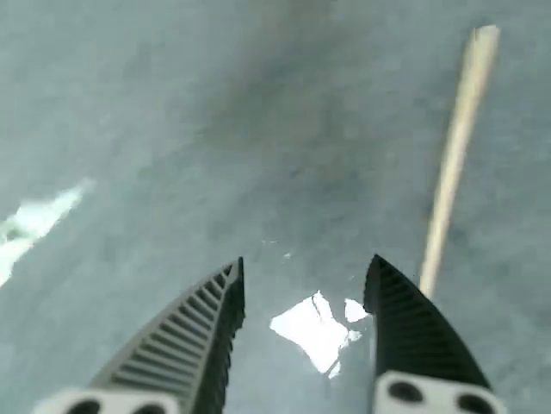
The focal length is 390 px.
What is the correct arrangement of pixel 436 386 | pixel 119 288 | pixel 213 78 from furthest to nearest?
pixel 119 288 > pixel 213 78 > pixel 436 386

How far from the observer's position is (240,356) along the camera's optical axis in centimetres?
20.4

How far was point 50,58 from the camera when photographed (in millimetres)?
190

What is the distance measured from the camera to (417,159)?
0.587 feet

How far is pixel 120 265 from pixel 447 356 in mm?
168

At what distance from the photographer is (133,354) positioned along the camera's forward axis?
0.282 ft

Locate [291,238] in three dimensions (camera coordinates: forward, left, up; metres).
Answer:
(0.192, -0.009, -0.015)

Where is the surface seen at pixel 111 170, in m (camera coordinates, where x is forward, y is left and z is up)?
(0.196, 0.081, 0.019)

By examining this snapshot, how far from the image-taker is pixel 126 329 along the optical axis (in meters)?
0.209

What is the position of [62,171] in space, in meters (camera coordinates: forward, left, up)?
(0.199, 0.108, 0.019)

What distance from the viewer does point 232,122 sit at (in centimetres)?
18.5

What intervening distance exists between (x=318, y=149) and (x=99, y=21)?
4.71 inches

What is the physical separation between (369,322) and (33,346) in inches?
7.28

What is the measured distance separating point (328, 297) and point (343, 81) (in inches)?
4.08

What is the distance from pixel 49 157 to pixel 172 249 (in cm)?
7.8

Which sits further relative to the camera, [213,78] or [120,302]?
[120,302]

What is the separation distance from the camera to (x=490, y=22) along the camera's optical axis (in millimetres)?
167

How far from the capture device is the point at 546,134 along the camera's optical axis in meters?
0.172

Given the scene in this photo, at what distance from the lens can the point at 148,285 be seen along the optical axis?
20.4 cm

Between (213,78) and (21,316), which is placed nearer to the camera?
(213,78)

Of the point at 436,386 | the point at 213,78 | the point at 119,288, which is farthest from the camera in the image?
the point at 119,288

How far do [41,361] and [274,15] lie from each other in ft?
0.723
